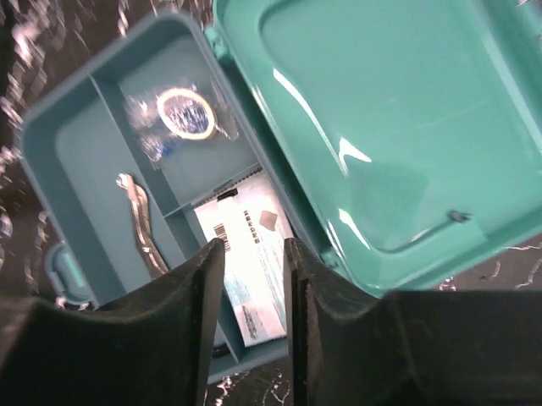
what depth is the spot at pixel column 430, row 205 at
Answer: 21.1 cm
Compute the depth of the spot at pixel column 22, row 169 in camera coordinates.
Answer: 39.5 cm
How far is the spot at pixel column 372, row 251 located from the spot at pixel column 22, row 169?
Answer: 41.5 cm
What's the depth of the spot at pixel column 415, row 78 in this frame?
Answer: 21.3 cm
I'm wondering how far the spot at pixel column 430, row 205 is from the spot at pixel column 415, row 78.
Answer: 8.2 cm
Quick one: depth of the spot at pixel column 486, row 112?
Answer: 21.1 cm
